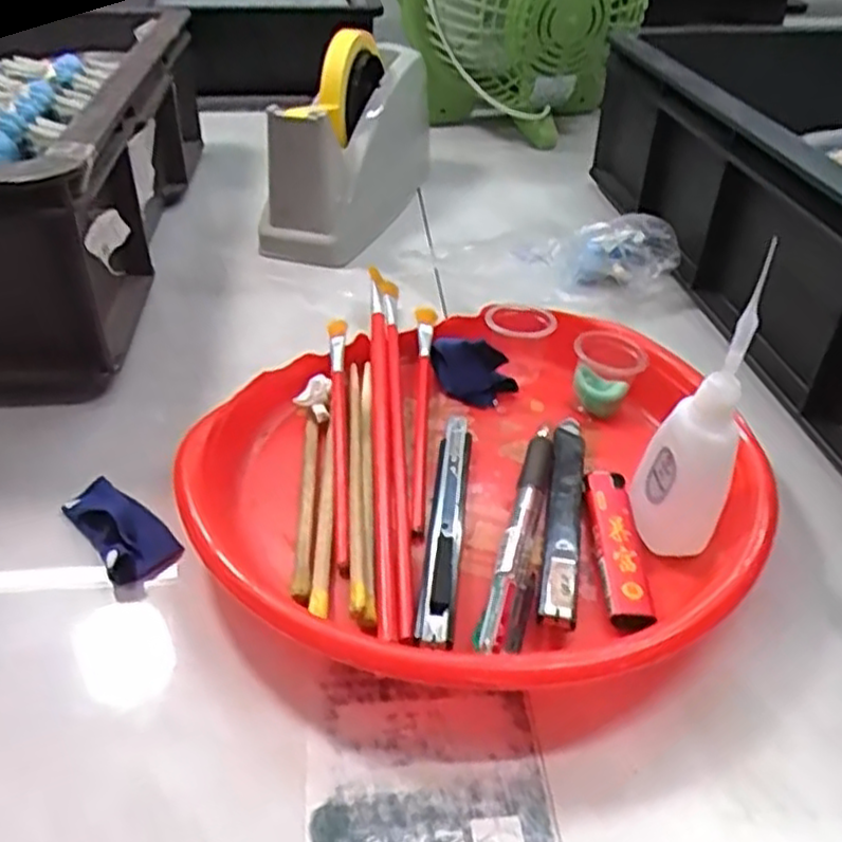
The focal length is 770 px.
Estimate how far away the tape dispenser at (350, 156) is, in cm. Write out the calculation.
Opposite edges: (342, 28), (342, 266)
True size across the view ≈ 18.7 cm
Size in the image = 266 - 28 = 238 px
Distance from the camera = focal length * true size / size in the image = 770 * 18.7 / 238 = 60.5 cm
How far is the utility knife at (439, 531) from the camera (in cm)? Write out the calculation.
Opposite edges: (455, 416), (432, 646)
True size across the view ≈ 10.3 cm
Size in the image = sqrt((455 - 432)^2 + (646 - 416)^2) = 231 px
Distance from the camera = focal length * true size / size in the image = 770 * 10.3 / 231 = 34.3 cm
